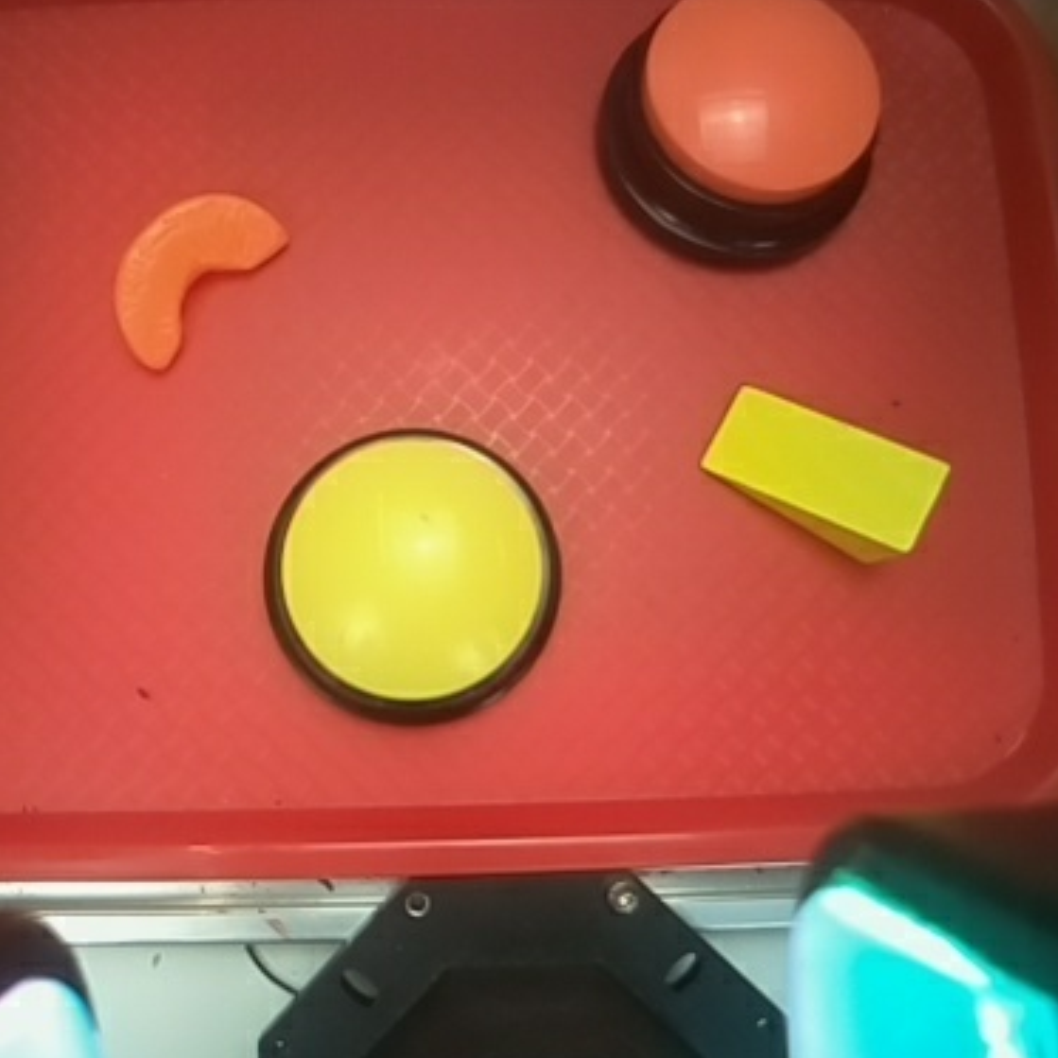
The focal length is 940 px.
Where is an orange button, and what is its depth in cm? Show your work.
Location: (758, 83)
Edge pixels: (645, 92), (877, 92)
Apparent size = 877 - 645 = 232 px
Real size ≈ 6.9 cm
Distance from the camera = focal length * real size / apparent size = 940 * 6.9 / 232 = 28.0 cm
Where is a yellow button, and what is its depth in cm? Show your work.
Location: (412, 580)
Edge pixels: (313, 676), (516, 473)
Apparent size = sqrt((516 - 313)^2 + (676 - 473)^2) = 287 px
Real size ≈ 8.0 cm
Distance from the camera = focal length * real size / apparent size = 940 * 8.0 / 287 = 26.2 cm
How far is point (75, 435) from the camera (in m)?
0.292
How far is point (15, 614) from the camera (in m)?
0.288
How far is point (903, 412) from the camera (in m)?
0.296
